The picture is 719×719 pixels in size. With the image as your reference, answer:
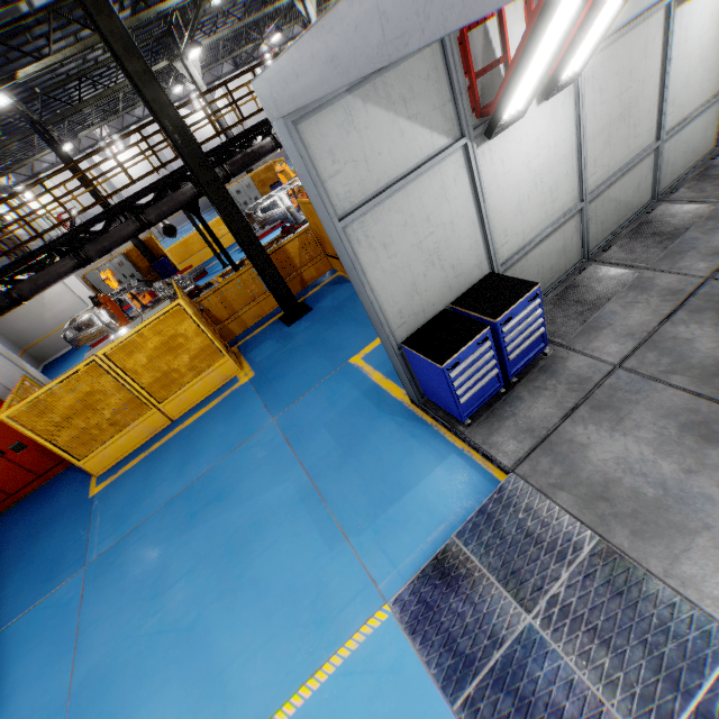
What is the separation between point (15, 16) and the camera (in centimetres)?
1036

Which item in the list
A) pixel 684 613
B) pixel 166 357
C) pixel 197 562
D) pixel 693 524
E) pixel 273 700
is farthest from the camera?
pixel 166 357

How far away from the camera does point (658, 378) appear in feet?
14.0

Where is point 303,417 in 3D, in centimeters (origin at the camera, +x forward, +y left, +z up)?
(673, 104, -108)

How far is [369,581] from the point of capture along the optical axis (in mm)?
4152

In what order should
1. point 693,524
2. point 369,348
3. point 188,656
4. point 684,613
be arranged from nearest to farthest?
point 684,613
point 693,524
point 188,656
point 369,348

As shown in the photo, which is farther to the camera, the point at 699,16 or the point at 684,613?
the point at 699,16

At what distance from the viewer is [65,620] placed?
18.3ft

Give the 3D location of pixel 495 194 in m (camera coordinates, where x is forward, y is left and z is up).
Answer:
(4.77, -1.81, 2.19)

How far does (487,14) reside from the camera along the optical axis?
133 centimetres

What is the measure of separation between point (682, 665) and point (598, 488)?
4.58ft

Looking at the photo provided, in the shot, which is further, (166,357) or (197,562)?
(166,357)

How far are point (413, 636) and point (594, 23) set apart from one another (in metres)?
6.42

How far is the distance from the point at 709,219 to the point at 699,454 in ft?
14.9

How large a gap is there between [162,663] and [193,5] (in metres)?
20.2

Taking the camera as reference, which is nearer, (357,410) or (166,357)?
(357,410)

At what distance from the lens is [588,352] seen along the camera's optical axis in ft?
16.2

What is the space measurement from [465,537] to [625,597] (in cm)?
142

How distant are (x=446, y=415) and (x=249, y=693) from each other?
3897 millimetres

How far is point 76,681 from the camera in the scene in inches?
187

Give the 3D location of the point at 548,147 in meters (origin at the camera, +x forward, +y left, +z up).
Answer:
(4.93, -2.60, 2.91)

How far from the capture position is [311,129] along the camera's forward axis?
3367 mm

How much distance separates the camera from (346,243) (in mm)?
3906
